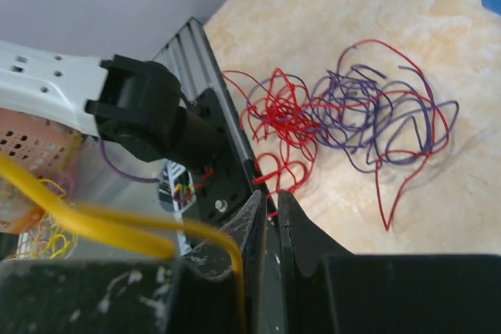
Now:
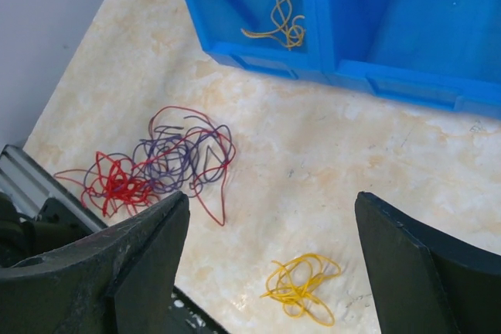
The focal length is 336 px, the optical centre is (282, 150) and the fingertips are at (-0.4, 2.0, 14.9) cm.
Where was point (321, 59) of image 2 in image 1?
out of view
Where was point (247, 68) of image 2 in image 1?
out of view
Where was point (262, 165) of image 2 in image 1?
[481, 179]
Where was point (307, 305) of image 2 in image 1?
out of view
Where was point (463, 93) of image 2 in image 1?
out of view
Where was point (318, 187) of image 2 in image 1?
out of view
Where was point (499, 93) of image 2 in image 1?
out of view
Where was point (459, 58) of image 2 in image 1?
out of view
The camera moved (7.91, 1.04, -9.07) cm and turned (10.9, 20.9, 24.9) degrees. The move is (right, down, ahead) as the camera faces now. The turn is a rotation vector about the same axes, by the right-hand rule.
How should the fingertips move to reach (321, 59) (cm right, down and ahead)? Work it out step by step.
Match in image 1: out of view, so can't triangulate
Depth by eye ≈ 28.8 cm
Right of the camera = (x − centre x) × depth / focal length = (321 − 282) × 28.8 / 336 = 3.3 cm
Down from the camera = (y − centre y) × depth / focal length = (59 − 150) × 28.8 / 336 = -7.8 cm
Offset = (right, down, depth) − fingertips = (3.3, -7.8, 28.8) − (-0.4, 2.0, 14.9) = (3.7, -9.8, 13.9) cm
Between the fingers? no
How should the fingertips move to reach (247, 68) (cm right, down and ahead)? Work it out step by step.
Match in image 1: out of view, so can't triangulate
Depth by eye ≈ 37.2 cm
Right of the camera = (x − centre x) × depth / focal length = (247 − 282) × 37.2 / 336 = -3.9 cm
Down from the camera = (y − centre y) × depth / focal length = (68 − 150) × 37.2 / 336 = -9.1 cm
Offset = (right, down, depth) − fingertips = (-3.9, -9.1, 37.2) − (-0.4, 2.0, 14.9) = (-3.5, -11.1, 22.3) cm
Between the fingers? no
